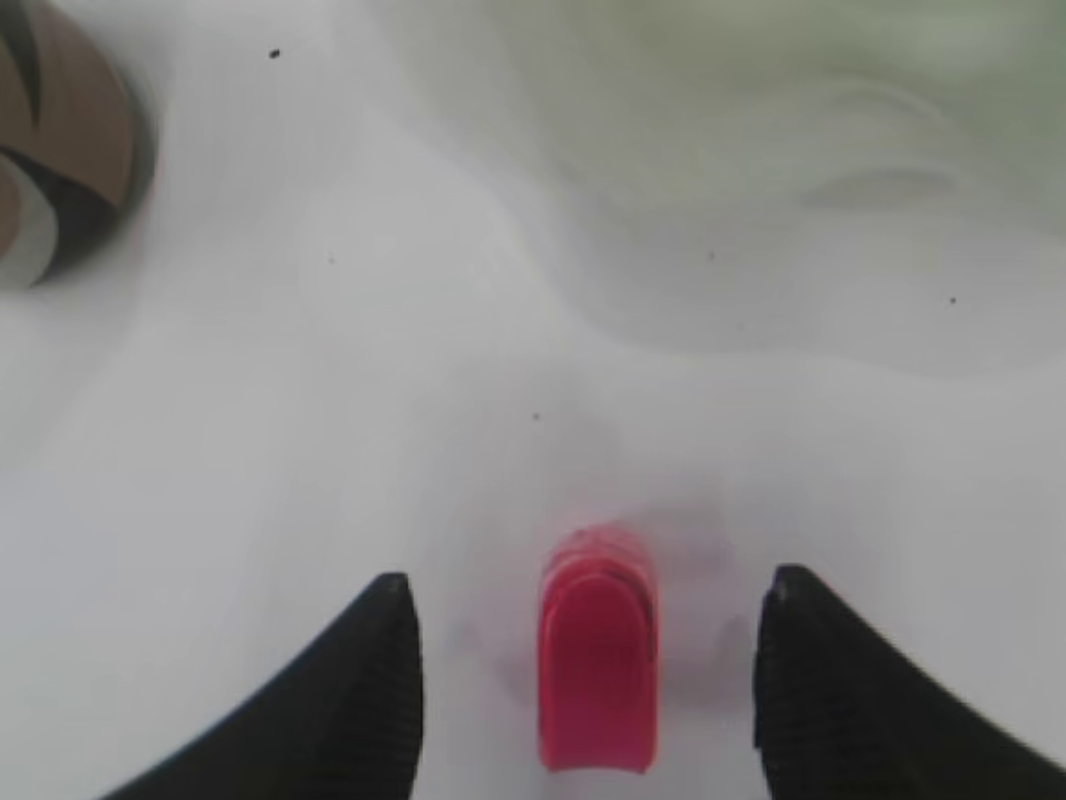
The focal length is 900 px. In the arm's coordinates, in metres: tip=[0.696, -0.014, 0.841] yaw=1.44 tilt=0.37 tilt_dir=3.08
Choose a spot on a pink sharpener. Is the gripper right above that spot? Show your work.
Pink sharpener: at (600, 670)
Where the gripper would land: (584, 561)
Offset right in the picture ≈ 0.002 m
Offset up in the picture ≈ -0.017 m
Picture right, in the arm's axes = (cos(yaw), sin(yaw)) = (cos(1.44), sin(1.44)) = (0.130, 0.991)
Picture up, in the arm's axes = (-sin(yaw), cos(yaw)) = (-0.991, 0.130)
Move = offset right × picture right + offset up × picture up = 0.002 × (0.130, 0.991) + (-0.017) × (-0.991, 0.130) = (0.017, 0.000) m
Target = tip + move = (0.696, -0.014) + (0.017, 0.000) = (0.713, -0.014) m
Distance to move = √(0.017² + 0.000²) = 0.017 m
Lined up (within 0.02 m)? 0.017 < 0.02, so yes
